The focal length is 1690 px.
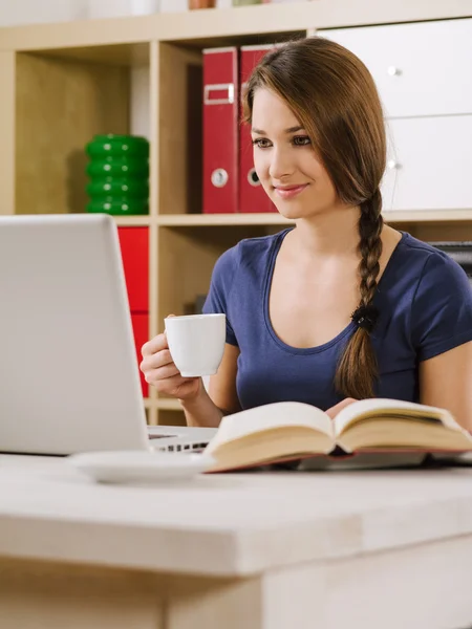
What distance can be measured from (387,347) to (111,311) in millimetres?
1041

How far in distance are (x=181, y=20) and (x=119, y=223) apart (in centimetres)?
60

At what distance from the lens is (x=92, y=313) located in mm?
1676

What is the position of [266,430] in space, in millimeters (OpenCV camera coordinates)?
(30, 114, 1655)

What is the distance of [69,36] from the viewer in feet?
15.4

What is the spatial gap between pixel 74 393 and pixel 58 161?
10.9 feet

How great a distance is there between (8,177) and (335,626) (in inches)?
142

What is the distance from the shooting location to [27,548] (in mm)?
1259

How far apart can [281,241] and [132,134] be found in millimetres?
2404

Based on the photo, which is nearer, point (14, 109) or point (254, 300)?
point (254, 300)

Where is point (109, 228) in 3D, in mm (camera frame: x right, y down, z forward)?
(-120, -82, 1609)

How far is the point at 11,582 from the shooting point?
132 cm

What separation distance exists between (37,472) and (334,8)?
272 centimetres

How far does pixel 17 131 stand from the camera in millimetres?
4772

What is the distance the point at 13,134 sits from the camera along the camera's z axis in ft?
15.6

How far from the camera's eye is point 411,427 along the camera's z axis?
65.7 inches

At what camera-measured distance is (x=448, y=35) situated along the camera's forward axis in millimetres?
4039

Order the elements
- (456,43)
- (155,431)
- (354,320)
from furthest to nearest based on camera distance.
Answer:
(456,43)
(354,320)
(155,431)

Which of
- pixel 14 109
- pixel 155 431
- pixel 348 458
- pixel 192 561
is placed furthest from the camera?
pixel 14 109

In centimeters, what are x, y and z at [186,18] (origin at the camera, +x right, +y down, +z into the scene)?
(-13, -79, 448)

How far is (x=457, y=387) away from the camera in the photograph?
2.55 metres

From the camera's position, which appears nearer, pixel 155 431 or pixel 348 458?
pixel 348 458

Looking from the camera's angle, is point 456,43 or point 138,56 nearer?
point 456,43
